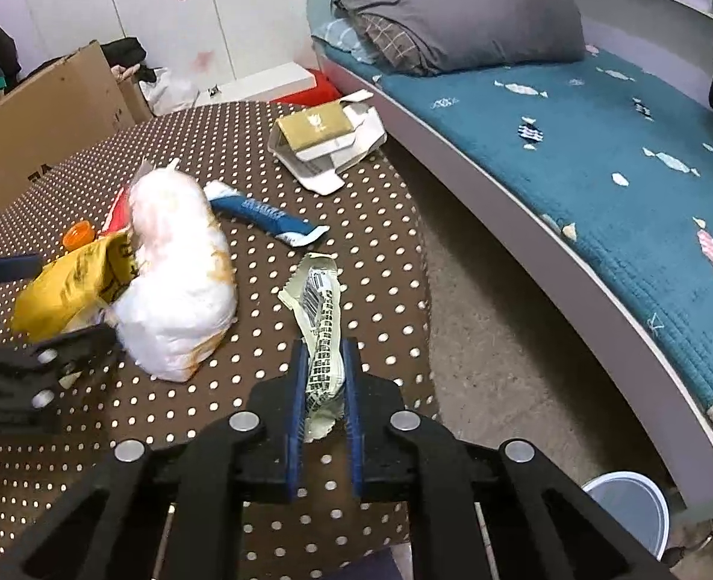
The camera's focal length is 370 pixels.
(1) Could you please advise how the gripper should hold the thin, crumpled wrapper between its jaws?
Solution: Lightly, by its narrow middle
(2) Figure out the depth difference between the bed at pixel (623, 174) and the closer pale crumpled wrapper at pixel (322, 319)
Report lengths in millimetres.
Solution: Approximately 497mm
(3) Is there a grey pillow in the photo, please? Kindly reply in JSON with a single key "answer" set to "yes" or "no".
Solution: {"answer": "yes"}
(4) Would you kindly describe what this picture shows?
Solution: A black gripper holds a crumpled wrapper over a brown polka-dot table scattered with packaging, beside a bed with a blue-green cover.
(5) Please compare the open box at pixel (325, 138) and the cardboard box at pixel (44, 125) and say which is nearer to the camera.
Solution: The open box
